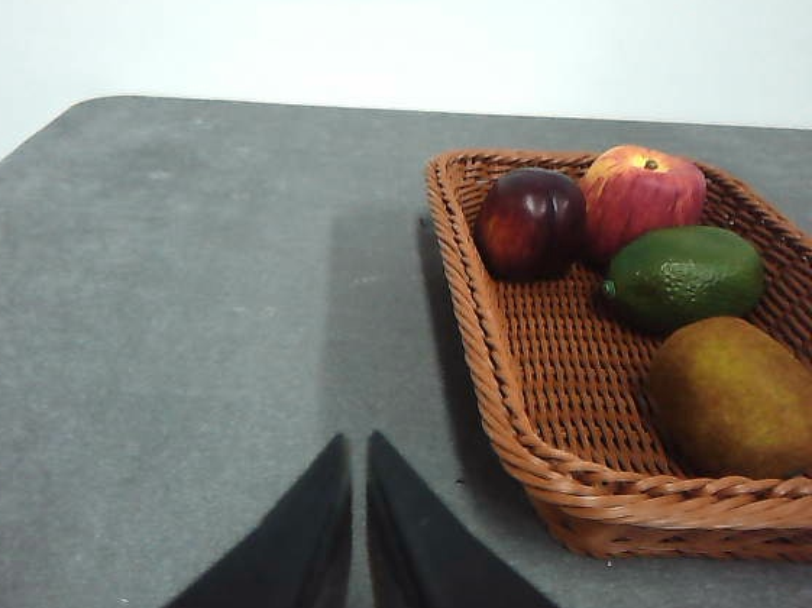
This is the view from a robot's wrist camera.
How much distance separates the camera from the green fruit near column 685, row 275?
32.6 cm
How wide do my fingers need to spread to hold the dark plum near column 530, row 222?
6.3 cm
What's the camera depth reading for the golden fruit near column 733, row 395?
24.9 cm
